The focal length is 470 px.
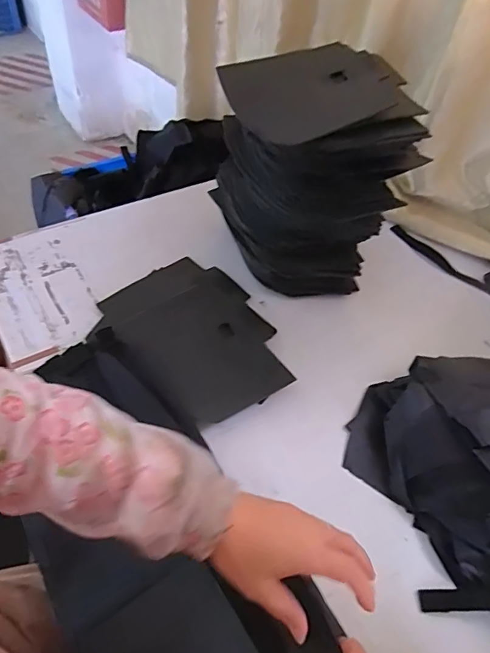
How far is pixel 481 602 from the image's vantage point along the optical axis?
481mm

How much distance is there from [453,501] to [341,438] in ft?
0.478

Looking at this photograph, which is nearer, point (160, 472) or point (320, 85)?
point (160, 472)

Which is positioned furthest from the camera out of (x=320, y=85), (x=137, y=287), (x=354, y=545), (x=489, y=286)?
(x=489, y=286)

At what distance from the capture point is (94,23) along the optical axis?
6.028 ft

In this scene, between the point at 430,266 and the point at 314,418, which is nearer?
the point at 314,418

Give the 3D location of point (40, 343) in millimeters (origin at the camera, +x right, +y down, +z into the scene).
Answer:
(-292, 24, 666)

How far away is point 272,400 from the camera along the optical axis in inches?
24.79

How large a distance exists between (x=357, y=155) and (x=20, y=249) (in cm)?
55.1

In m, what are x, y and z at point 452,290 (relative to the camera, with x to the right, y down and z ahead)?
(0.359, -0.062, 0.808)

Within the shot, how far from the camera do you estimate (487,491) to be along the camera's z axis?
52.4cm

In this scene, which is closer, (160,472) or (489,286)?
(160,472)

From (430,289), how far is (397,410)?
29.6 cm

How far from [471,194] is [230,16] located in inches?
35.33

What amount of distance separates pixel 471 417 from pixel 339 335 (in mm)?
217

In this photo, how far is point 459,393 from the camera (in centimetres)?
57.9

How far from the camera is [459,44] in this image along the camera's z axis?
0.757 metres

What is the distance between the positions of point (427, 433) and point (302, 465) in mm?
157

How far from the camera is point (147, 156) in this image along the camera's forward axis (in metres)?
1.182

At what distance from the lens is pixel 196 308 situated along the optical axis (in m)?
0.698

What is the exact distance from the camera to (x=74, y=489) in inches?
13.12

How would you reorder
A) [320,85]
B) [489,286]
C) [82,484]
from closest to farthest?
[82,484] → [320,85] → [489,286]

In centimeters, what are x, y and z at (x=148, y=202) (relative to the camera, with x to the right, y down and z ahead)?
(-18.2, -23.4, 87.8)
